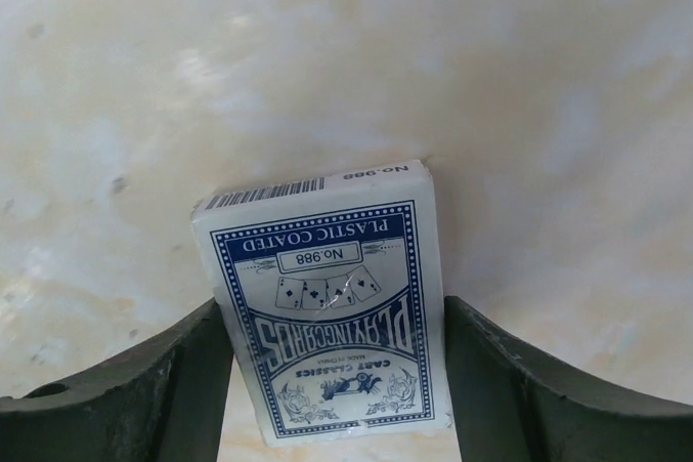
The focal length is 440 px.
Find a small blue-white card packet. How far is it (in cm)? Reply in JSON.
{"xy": [318, 245], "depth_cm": 11.3}
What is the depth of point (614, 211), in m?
0.14
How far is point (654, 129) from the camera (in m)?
0.12
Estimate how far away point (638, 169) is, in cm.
13.0
